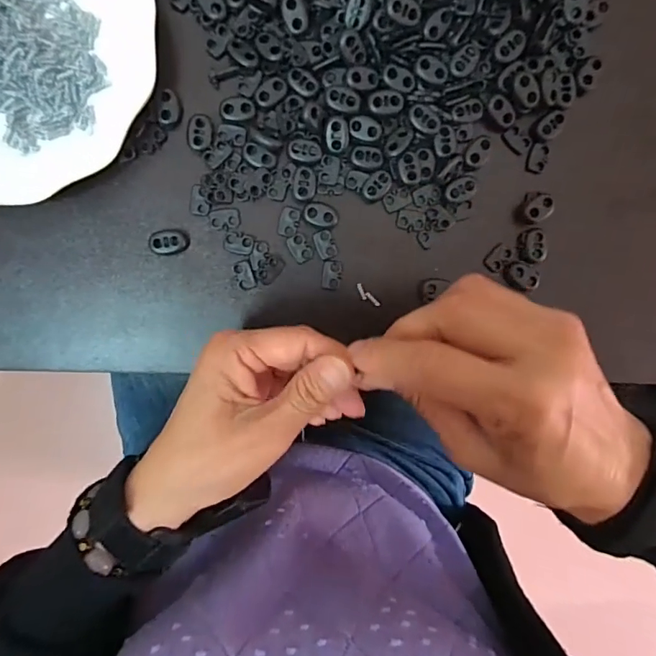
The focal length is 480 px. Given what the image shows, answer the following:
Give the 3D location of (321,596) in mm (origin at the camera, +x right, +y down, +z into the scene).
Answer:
(-4, 144, 256)

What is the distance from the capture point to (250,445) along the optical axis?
0.220 meters

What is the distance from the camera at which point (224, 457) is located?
0.725ft

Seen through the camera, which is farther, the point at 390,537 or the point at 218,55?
the point at 390,537

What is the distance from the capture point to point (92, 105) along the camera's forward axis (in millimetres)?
272

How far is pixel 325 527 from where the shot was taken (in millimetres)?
326

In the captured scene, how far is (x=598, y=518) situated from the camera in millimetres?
215

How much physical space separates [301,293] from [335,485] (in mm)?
151

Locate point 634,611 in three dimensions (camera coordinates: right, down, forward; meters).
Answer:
(0.351, 0.326, 0.546)

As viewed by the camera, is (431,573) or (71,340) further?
(431,573)

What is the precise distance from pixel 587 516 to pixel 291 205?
0.754ft

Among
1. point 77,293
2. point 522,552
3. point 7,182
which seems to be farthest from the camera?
point 522,552

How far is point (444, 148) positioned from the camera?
29.7 cm

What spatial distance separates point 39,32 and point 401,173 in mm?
223

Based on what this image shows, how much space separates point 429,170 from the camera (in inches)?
11.69

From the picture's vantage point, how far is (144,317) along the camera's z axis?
300 millimetres

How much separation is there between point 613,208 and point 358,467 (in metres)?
0.285

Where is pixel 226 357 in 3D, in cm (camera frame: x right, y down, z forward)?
(-4.9, 1.4, 22.9)

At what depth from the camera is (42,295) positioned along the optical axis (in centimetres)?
29.4

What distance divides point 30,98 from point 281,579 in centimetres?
30.6

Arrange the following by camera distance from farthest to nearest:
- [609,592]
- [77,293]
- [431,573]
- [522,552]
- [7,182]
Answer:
[522,552] > [609,592] > [431,573] > [77,293] > [7,182]

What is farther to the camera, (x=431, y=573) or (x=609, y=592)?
(x=609, y=592)

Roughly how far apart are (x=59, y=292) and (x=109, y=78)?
13.0 cm
